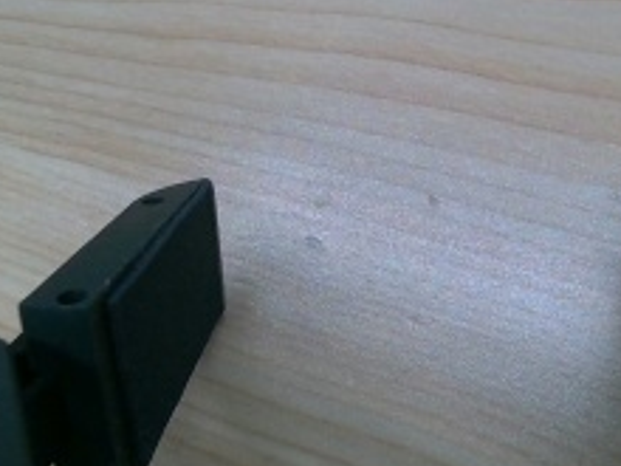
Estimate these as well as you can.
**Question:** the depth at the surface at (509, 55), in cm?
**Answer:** around 12.0 centimeters

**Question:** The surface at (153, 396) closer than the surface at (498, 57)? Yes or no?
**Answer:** yes

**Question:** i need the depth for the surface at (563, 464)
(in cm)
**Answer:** around 8.8 centimeters

